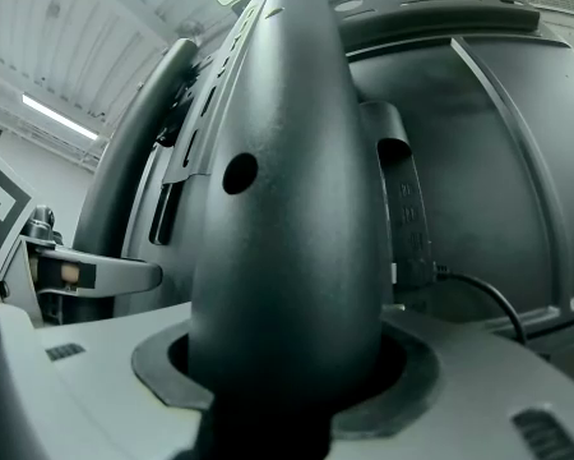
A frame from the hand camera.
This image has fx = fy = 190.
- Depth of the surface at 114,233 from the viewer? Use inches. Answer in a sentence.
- The z-distance from the camera to the surface at 114,233 is 5.6 in.
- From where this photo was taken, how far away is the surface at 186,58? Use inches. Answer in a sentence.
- In this image, the depth of the surface at 186,58 is roughly 7.7 in.
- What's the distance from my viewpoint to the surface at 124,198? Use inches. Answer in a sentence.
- From where the picture was taken, the surface at 124,198 is about 5.9 in away.
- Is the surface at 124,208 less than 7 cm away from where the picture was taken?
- no
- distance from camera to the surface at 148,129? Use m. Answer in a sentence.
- The camera is separated from the surface at 148,129 by 0.166 m.
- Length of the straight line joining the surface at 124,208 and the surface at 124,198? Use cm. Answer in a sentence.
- A straight line from the surface at 124,208 to the surface at 124,198 would be 1.0 cm long.
